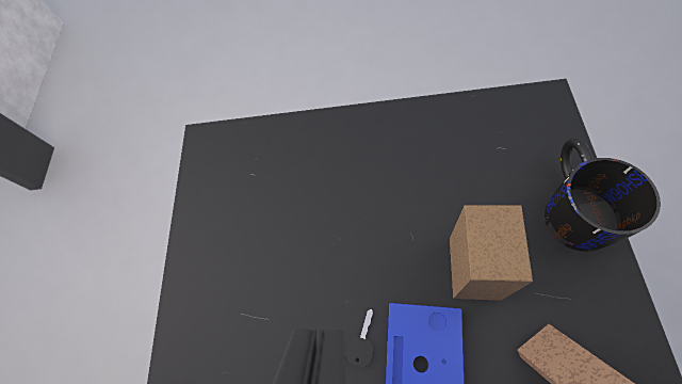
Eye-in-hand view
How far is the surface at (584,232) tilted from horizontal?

~89 degrees

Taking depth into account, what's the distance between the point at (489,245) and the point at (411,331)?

~4.9 inches

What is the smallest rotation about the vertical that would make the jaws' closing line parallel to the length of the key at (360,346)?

~74 degrees

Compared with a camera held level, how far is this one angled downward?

~65 degrees

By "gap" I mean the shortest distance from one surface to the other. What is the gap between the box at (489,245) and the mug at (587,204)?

~2.2 inches

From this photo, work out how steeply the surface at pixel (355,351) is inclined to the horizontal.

~0 degrees

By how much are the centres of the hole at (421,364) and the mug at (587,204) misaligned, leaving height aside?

~9.1 inches

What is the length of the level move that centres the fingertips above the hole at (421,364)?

~1.8 inches

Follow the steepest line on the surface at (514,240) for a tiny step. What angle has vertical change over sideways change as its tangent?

~0 degrees

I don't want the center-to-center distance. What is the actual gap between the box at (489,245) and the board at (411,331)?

~0.4 inches

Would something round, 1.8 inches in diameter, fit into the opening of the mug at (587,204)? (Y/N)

Y

